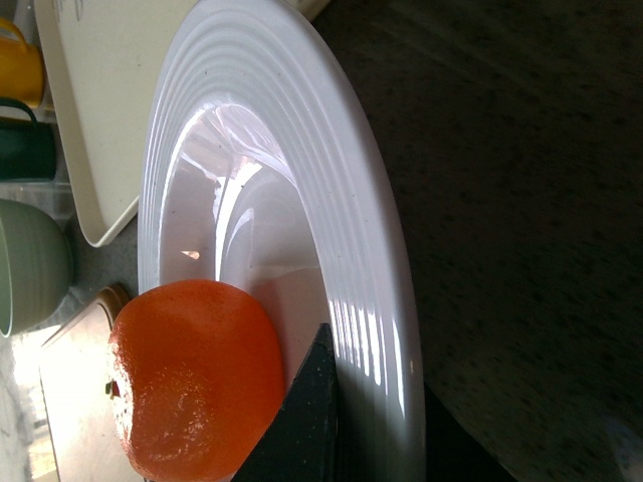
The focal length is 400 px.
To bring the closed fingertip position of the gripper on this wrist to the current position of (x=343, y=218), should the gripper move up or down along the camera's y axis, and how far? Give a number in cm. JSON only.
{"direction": "up", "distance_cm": 2.7}

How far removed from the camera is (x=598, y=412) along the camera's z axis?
3.87 inches

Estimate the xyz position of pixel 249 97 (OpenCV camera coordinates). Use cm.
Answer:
(-1.9, -4.0, 10.8)

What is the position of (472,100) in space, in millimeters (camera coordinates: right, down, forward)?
(42, -41, 111)

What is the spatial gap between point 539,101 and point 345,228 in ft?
0.22

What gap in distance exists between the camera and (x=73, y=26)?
366 millimetres

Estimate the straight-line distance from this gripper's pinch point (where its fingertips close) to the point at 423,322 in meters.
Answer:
0.04

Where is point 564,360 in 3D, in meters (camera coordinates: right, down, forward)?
(0.063, 0.030, 0.102)

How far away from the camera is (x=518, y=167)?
0.10 metres

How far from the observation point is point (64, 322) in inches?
17.72

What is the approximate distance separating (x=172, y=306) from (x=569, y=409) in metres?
0.12

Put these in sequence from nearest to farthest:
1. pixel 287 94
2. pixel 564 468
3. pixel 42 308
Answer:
pixel 287 94, pixel 564 468, pixel 42 308

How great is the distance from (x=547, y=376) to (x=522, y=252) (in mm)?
33

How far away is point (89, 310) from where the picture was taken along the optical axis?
1.190 ft

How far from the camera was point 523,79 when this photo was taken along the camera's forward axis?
0.10m

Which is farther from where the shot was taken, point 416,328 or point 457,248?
point 457,248

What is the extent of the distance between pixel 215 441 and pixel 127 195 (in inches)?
9.21

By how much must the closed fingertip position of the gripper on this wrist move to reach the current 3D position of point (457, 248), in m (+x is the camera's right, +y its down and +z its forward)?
(0.032, -0.022, 0.018)

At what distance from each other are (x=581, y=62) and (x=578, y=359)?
0.07m

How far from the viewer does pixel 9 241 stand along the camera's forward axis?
37.6 centimetres

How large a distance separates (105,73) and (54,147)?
0.647ft

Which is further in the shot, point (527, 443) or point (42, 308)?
point (42, 308)

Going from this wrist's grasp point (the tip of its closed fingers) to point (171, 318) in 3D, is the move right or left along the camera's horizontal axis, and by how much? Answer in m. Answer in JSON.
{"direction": "left", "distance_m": 0.059}

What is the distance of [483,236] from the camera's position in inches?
4.45

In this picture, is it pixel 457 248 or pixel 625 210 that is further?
pixel 457 248

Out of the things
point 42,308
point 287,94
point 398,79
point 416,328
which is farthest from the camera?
point 42,308

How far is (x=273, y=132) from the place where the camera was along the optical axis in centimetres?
9.6
